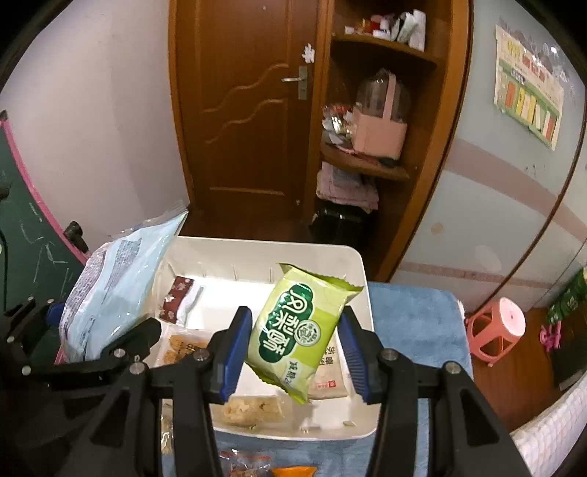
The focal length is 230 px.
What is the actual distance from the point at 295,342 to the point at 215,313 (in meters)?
0.252

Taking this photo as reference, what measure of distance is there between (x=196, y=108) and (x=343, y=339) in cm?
144.2

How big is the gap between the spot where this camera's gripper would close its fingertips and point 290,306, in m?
0.018

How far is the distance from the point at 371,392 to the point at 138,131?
1.313 metres

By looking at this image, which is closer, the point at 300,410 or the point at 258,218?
the point at 300,410

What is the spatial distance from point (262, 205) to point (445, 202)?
115.2 cm

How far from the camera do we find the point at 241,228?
1454mm

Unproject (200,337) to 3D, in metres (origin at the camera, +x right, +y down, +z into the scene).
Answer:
(-0.124, 0.112, 0.264)

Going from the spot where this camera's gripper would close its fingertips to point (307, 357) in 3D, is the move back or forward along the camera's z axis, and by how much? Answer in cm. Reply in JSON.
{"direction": "back", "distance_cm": 2.3}

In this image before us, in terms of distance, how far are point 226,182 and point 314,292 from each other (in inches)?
57.55

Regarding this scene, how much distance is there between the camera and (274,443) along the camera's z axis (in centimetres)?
19.9

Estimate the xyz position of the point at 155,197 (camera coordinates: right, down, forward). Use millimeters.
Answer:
(-827, -331, 1124)

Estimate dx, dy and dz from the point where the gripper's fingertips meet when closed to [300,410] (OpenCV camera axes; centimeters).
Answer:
(0.7, 15.9, 9.9)

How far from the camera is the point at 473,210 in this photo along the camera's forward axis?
1.970ft

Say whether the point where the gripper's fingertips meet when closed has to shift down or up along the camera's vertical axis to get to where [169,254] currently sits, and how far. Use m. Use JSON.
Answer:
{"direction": "up", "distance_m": 0.033}

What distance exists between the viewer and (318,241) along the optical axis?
1.115m

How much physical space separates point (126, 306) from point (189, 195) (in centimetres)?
161.0

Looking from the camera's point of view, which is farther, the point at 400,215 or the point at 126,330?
the point at 400,215

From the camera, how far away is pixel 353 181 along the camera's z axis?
3.254ft

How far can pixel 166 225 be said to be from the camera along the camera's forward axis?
0.442 ft

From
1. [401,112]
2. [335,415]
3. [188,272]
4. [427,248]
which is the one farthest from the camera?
[427,248]

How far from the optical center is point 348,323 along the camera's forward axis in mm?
100

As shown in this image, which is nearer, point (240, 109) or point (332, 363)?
point (332, 363)

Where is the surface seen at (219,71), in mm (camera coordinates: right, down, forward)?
(-407, -992, 881)

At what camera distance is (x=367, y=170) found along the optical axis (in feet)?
2.136

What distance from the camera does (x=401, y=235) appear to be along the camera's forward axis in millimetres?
721

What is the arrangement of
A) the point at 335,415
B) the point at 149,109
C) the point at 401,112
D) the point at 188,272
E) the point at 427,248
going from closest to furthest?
the point at 335,415 < the point at 188,272 < the point at 401,112 < the point at 427,248 < the point at 149,109
